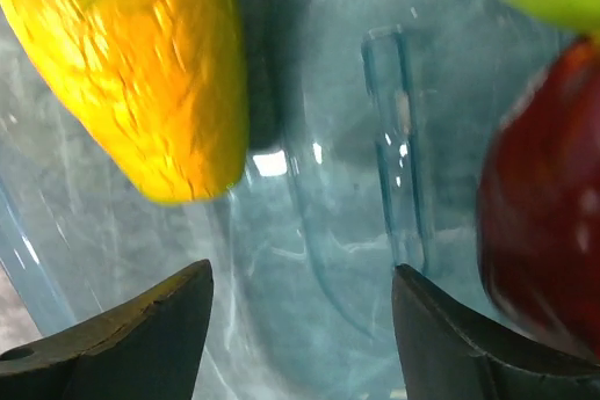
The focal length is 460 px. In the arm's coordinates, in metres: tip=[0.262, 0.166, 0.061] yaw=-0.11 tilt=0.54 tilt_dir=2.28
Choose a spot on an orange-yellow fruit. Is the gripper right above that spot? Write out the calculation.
Orange-yellow fruit: pixel (127, 26)
Spot straight below the gripper: (351, 209)
Offset right in the image ≈ -0.040 m
Offset up in the image ≈ 0.075 m
Image right, in the arm's axes = (cos(yaw), sin(yaw)) = (cos(-0.11), sin(-0.11)) = (0.994, -0.110)
Image up, in the arm's axes = (-sin(yaw), cos(yaw)) = (0.110, 0.994)
Move = offset right × image right + offset up × image up = -0.040 × (0.994, -0.110) + 0.075 × (0.110, 0.994) = (-0.032, 0.079) m
Goal = tip + move = (0.262, 0.166) + (-0.032, 0.079) = (0.230, 0.245) m
Length of the move = √((-0.032)² + 0.079²) = 0.085 m
Lined up (within 0.02 m)? 0.085 ≥ 0.02, so no
